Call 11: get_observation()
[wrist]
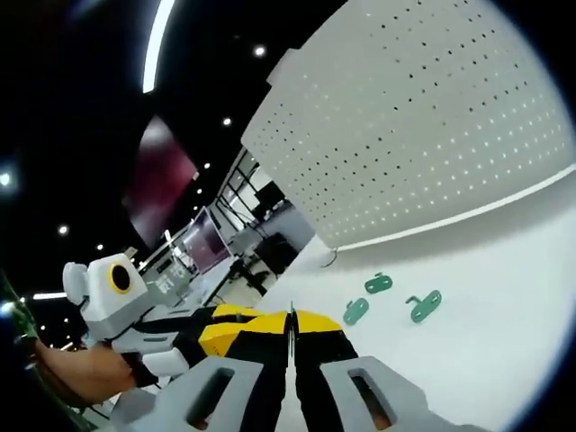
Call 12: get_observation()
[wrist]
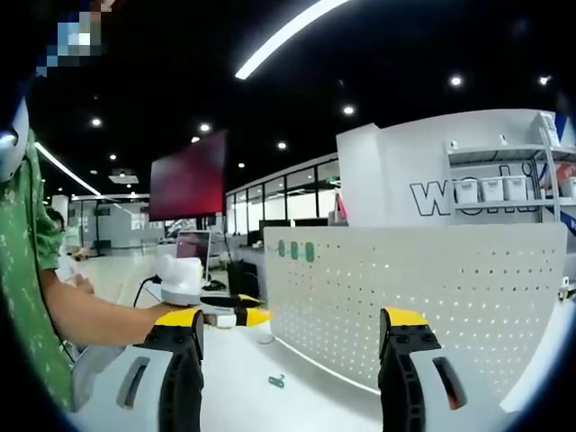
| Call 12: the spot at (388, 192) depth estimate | 96 in. |
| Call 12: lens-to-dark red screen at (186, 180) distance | 29 in. |
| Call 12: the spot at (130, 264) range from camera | 140 in. |
